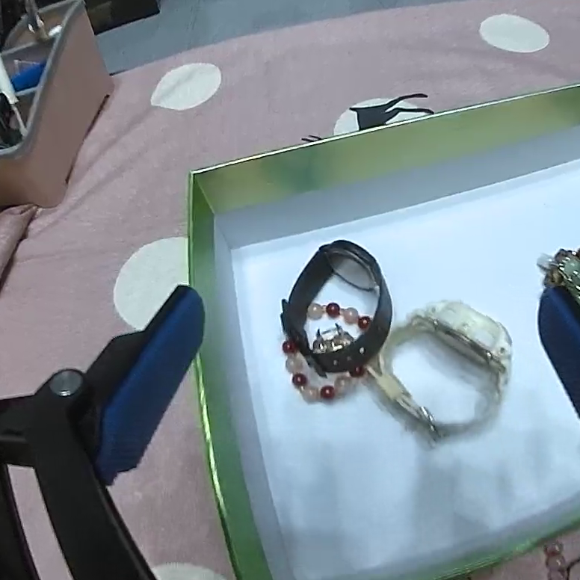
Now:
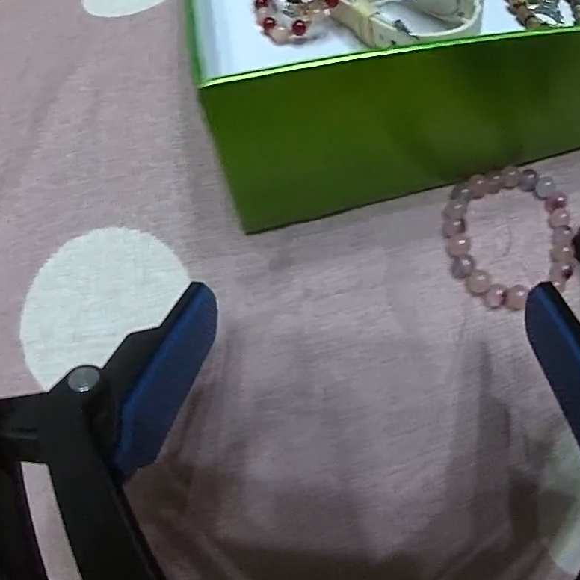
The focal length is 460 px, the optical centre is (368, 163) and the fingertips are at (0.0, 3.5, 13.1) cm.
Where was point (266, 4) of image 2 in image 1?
[294, 352]
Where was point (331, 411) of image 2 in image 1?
out of view
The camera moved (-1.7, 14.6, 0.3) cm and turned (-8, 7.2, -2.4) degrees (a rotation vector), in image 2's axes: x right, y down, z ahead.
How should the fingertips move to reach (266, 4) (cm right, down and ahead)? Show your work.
Same point in image 1: (294, 352)
Lens distortion: too large to triangulate
Estimated depth ≈ 22.5 cm
Right of the camera ≈ -5.3 cm
Down from the camera ≈ -8.3 cm
Offset = (right, down, depth) - fingertips = (-5.3, -8.3, 22.5) - (0.0, 3.5, 13.1) = (-5.3, -11.8, 9.4) cm
Would closing now pinch that exact spot? no
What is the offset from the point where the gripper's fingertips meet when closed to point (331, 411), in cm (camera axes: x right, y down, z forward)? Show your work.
Same point in image 1: out of view, so can't triangulate
Estimated depth ≈ 12.5 cm
Right of the camera ≈ -1.1 cm
Down from the camera ≈ 7.6 cm
Offset = (right, down, depth) - fingertips = (-1.1, 7.6, 12.5) - (0.0, 3.5, 13.1) = (-1.1, 4.1, -0.6) cm
Would closing now pinch that exact spot? no
